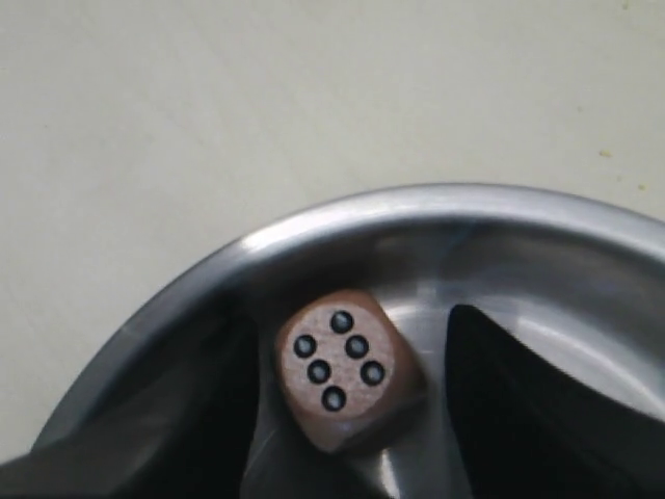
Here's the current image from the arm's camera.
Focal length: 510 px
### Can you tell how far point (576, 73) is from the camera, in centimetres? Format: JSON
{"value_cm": 15.6}

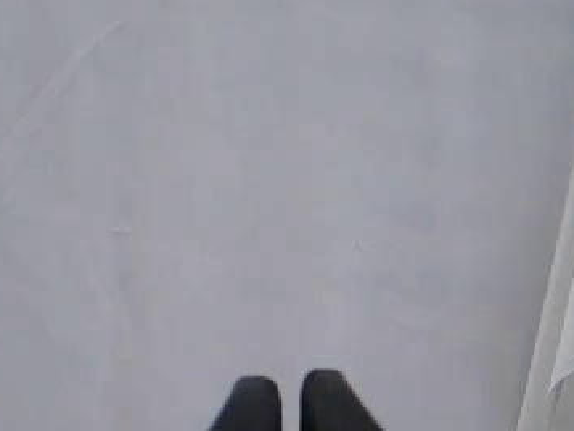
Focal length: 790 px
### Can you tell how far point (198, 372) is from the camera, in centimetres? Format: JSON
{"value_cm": 84.1}

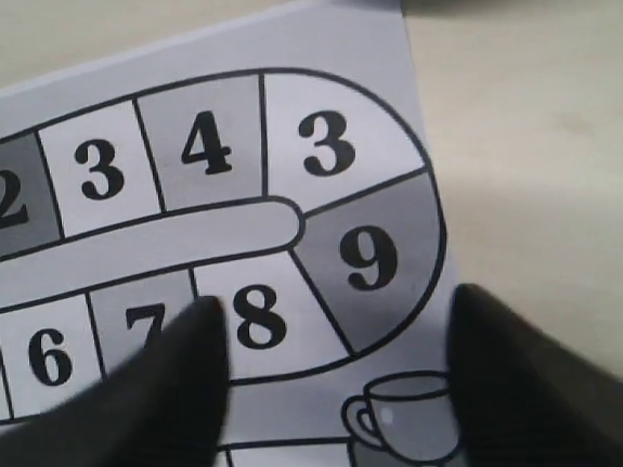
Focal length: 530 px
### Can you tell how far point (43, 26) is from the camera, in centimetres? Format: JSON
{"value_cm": 20.6}

